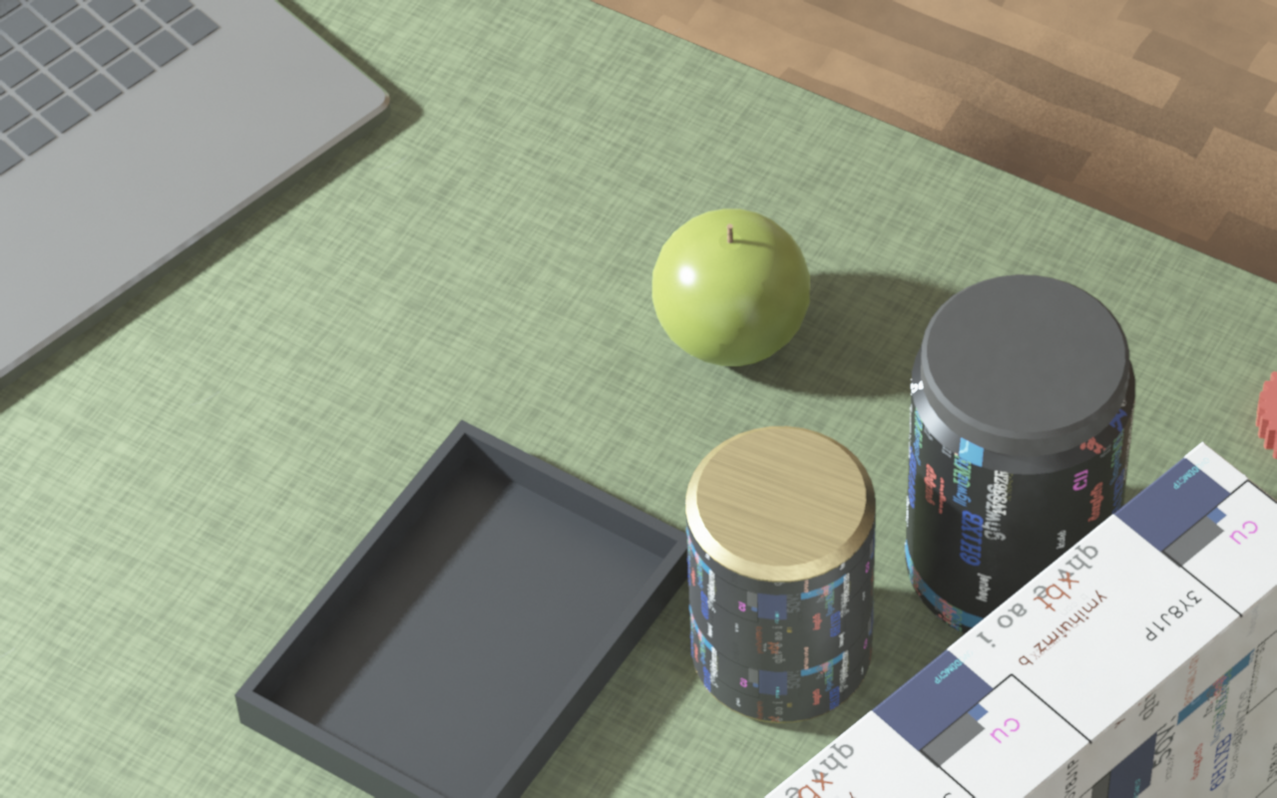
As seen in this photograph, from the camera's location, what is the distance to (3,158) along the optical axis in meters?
1.809

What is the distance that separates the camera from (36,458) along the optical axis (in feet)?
5.655

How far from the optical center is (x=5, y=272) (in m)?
1.770

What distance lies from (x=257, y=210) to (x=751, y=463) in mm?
332

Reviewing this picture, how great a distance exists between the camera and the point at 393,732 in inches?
64.21

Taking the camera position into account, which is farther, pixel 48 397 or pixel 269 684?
pixel 48 397

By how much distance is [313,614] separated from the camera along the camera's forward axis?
5.395 ft

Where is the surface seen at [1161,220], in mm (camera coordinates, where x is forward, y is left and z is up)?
(2652, -345, 117)

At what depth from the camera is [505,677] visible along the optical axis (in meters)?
1.645

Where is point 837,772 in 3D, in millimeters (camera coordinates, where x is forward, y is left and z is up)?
(1268, -63, -118)

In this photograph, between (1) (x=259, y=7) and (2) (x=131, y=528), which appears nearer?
(2) (x=131, y=528)

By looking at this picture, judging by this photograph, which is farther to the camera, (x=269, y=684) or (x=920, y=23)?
(x=920, y=23)

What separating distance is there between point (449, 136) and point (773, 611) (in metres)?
0.360

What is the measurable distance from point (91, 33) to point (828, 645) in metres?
0.497

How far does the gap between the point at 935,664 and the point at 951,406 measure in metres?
0.269

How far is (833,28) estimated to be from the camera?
9.067 ft

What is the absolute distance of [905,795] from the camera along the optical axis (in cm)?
126.2
